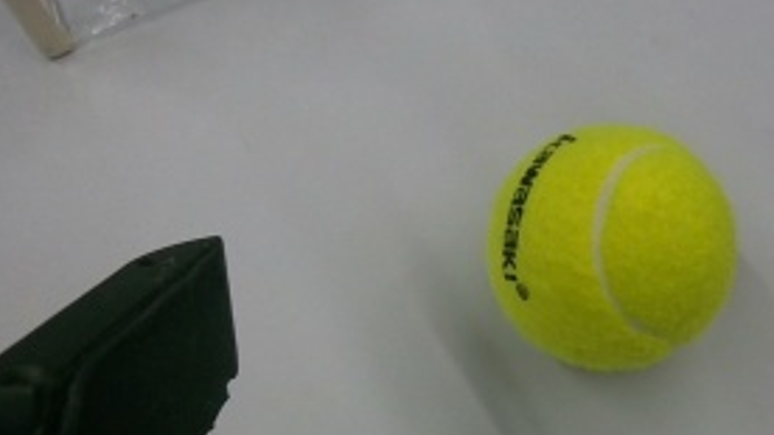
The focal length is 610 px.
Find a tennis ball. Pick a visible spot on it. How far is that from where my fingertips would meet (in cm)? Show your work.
Where the fingertips would meet: pixel (523, 256), depth ≈ 11.2 cm
Tennis ball: pixel (609, 225), depth ≈ 13.7 cm
Forward = object depth - fingertip depth = 13.7 - 11.2 = 2.5 cm
Right of the fingertips ≈ 2.1 cm
Down from the fingertips ≈ -0.5 cm
Total distance = √(forward² + right² + down²) = √(2.5² + 2.1² + (-0.5)²) = 3.3 cm
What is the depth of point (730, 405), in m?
0.18
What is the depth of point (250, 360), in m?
0.19
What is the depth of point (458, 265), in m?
0.20
